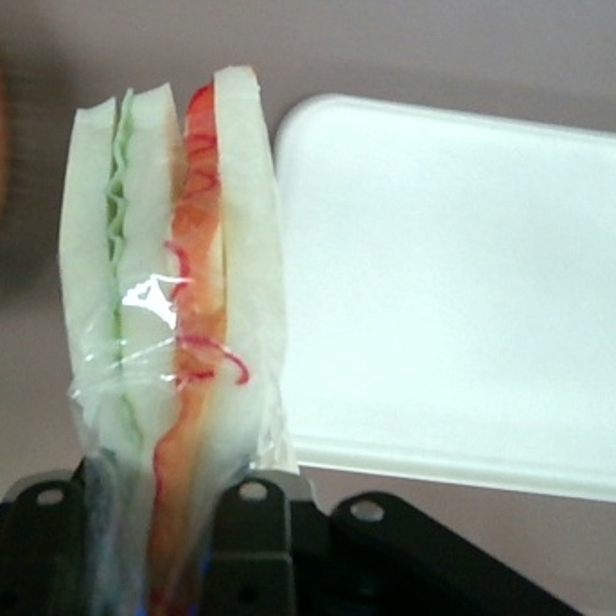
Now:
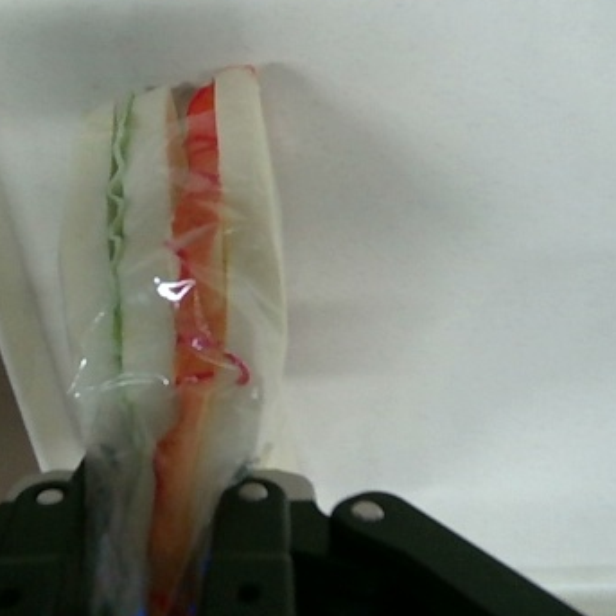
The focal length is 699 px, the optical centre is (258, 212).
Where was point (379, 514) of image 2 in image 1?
on the gripper
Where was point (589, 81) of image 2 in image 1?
[560, 227]
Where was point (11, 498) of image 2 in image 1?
on the gripper
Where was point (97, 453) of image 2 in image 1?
on the gripper
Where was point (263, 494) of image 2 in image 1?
on the gripper
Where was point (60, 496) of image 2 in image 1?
on the gripper
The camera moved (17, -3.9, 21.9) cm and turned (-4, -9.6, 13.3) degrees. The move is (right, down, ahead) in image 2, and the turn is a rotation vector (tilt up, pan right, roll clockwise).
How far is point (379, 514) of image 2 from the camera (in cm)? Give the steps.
Same point in image 1: it moves with the camera, so can't triangulate
Depth by eye ≈ 10.7 cm
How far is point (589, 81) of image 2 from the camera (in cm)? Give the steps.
Same point in image 1: (560, 227)
Lens distortion: small
With the camera's turn undone = (560, 227) rotated by (4, 9.6, -13.3) degrees = (701, 86)
Parallax in x = 701 - 589 = 112 px
Pixels from centre = 701 - 258 = 443 px
Depth = (focal length · move right - pixels from centre · move ahead) / parallax = (699 · 17 - 443 · 21.9) / 112 = (11883 - 9701.7) / 112 = 2181.3 / 112 = 19.5 cm
